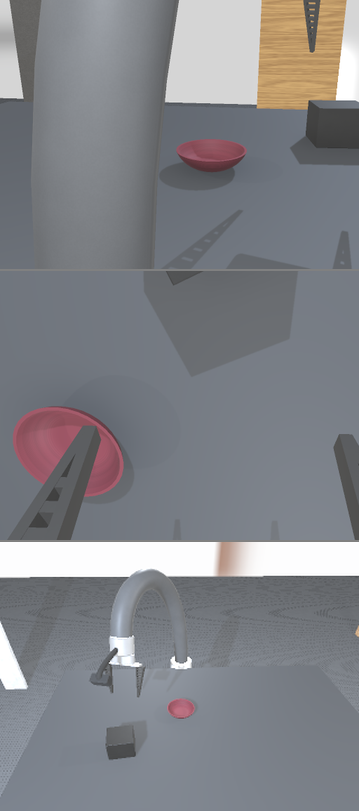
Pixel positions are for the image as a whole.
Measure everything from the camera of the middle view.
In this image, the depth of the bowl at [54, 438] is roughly 330mm.
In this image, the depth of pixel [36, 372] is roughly 301mm.
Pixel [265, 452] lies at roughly 299mm from the camera.
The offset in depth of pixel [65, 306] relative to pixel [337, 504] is -47mm.
